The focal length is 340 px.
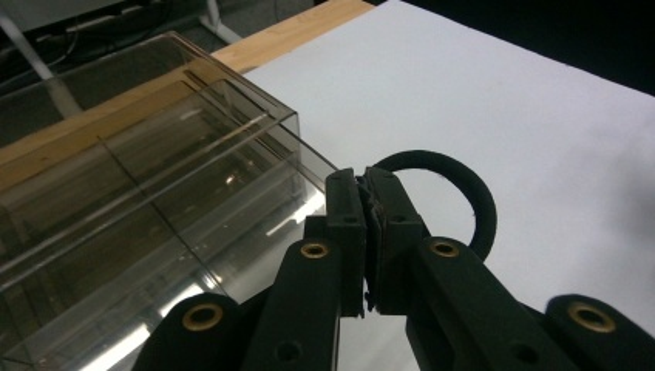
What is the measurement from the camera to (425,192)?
269 millimetres

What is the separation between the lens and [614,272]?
0.23 metres

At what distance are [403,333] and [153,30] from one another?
194.0 centimetres

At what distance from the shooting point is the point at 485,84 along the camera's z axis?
0.36 m

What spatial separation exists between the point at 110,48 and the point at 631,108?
74.43 inches

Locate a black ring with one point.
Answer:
(456, 192)

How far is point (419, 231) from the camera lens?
0.08 m

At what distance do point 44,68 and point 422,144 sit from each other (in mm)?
1551

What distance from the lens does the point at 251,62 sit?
41.9 centimetres

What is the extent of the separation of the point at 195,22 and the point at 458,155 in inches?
72.14

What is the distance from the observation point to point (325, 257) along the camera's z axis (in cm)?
6.9

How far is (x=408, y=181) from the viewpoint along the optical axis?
0.906 feet

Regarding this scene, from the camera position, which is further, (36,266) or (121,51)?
(121,51)

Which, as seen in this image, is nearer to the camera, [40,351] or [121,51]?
[40,351]

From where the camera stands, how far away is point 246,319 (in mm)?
62

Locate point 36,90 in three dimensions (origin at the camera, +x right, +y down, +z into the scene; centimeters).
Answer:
(-16.9, -5.5, 19.3)

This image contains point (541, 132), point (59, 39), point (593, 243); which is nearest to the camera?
point (593, 243)

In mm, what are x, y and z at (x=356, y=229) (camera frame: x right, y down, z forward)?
(7, 10, 77)
